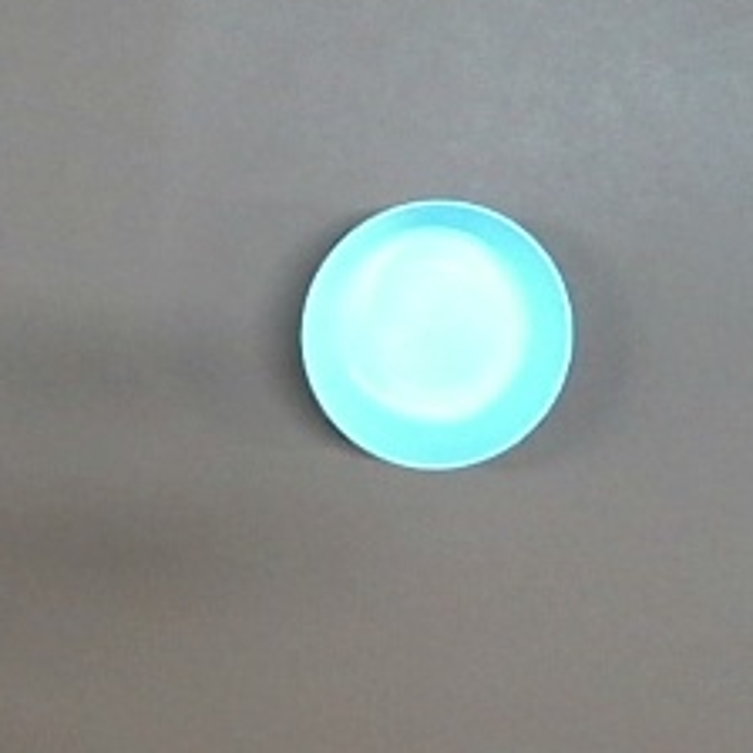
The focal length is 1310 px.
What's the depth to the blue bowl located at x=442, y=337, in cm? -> Looks like 61.3 centimetres.
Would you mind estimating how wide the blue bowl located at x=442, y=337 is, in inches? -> Best guess: 4.8 inches.
